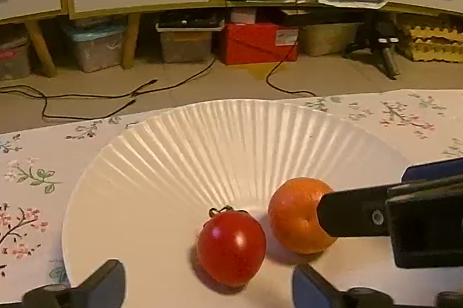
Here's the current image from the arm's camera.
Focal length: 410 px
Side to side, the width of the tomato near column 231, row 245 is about 3.4 cm.
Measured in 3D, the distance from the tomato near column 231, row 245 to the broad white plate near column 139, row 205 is 6.0 cm.
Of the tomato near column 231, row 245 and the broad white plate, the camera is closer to the tomato.
